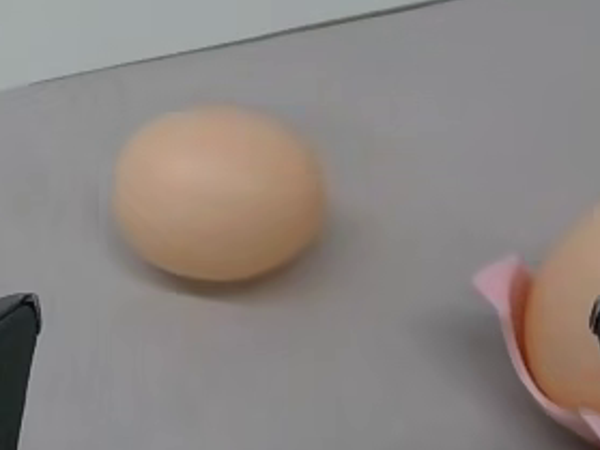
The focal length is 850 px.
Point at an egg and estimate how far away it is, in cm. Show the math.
Location: (220, 194)
Edges: (112, 195), (325, 195)
Span in pixels = 325 - 112 = 213 px
Real span ≈ 5.0 cm
Distance from the camera = focal length * real span / span in pixels = 850 * 5.0 / 213 = 20.0 cm
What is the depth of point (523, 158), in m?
0.225
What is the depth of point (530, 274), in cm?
17.4
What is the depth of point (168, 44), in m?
0.255
